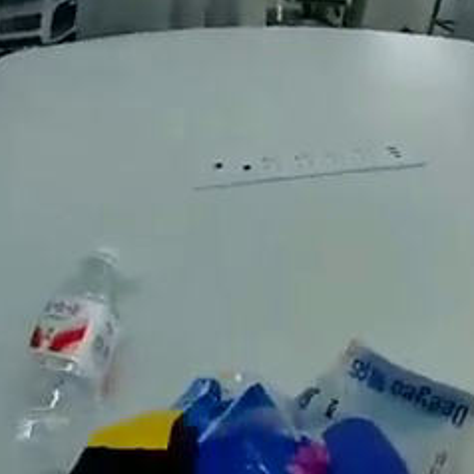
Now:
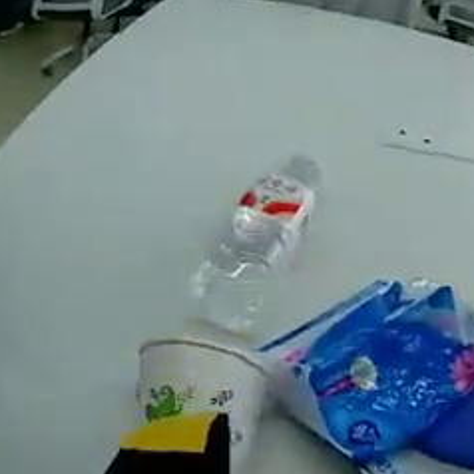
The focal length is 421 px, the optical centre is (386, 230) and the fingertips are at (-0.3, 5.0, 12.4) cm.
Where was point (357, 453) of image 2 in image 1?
out of view
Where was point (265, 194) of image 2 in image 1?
[50, 325]
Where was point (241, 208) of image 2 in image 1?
[31, 349]
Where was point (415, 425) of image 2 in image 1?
out of view
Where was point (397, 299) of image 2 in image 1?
[218, 400]
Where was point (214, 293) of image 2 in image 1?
[40, 432]
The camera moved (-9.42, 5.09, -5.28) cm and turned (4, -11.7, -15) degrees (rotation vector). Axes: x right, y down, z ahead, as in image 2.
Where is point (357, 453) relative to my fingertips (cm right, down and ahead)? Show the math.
Match in image 1: out of view, so can't triangulate
Estimated depth ~ 20.0 cm
Right of the camera ~ -1.5 cm
Down from the camera ~ 11.8 cm
Offset = (right, down, depth) - fingertips = (-1.5, 11.8, 20.0) - (-0.3, 5.0, 12.4) = (-1.2, 6.8, 7.6) cm
Would the fingertips close on that exact spot? no
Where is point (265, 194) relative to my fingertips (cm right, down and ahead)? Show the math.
Match in image 1: (50, 325)
Lens distortion: too large to triangulate
Estimated depth ~ 29.1 cm
Right of the camera ~ -8.6 cm
Down from the camera ~ -2.6 cm
Offset = (right, down, depth) - fingertips = (-8.6, -2.6, 29.1) - (-0.3, 5.0, 12.4) = (-8.3, -7.6, 16.7) cm
Would the fingertips close on that exact spot? no
